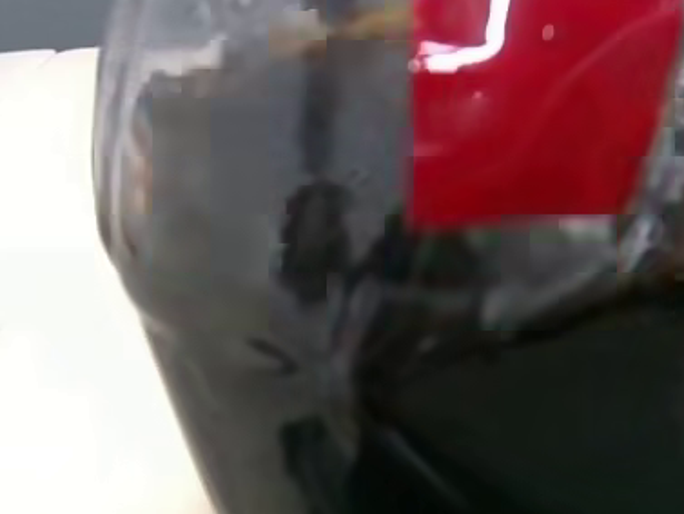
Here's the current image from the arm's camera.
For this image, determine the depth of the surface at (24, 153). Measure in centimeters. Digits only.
43.5
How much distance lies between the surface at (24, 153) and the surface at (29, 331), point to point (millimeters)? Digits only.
197
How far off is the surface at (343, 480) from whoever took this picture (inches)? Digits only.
3.9
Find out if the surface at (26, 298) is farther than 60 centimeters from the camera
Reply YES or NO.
NO
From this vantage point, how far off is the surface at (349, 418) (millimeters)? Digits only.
104
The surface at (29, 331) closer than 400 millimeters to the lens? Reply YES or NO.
YES
